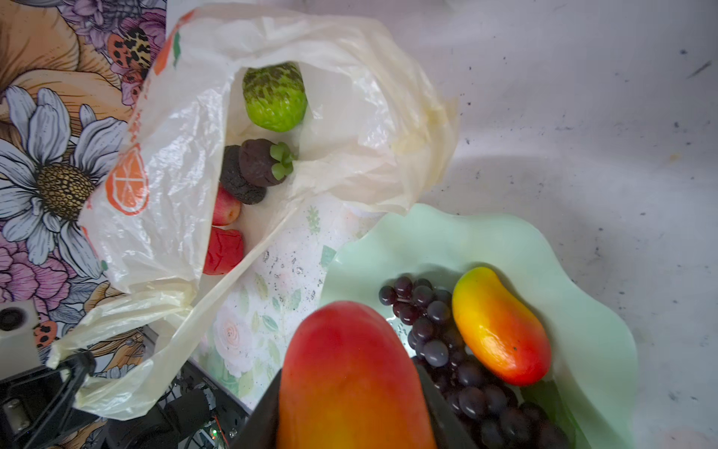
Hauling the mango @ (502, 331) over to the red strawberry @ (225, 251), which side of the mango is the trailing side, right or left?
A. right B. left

A

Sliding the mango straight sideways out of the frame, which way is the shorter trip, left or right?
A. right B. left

A

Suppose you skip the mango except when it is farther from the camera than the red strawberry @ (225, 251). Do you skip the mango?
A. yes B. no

A

